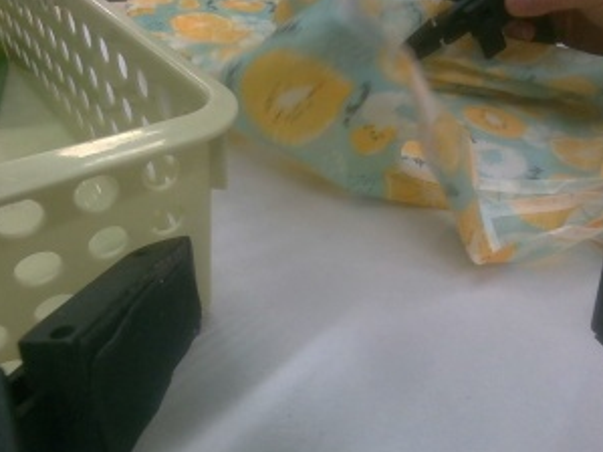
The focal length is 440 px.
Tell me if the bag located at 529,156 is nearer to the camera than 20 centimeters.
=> No
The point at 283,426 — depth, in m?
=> About 0.135 meters
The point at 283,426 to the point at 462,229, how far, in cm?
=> About 11.5 centimeters
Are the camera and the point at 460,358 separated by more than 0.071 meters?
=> Yes
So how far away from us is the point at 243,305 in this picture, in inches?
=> About 6.7 inches
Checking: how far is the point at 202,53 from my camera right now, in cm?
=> About 32.9 centimeters
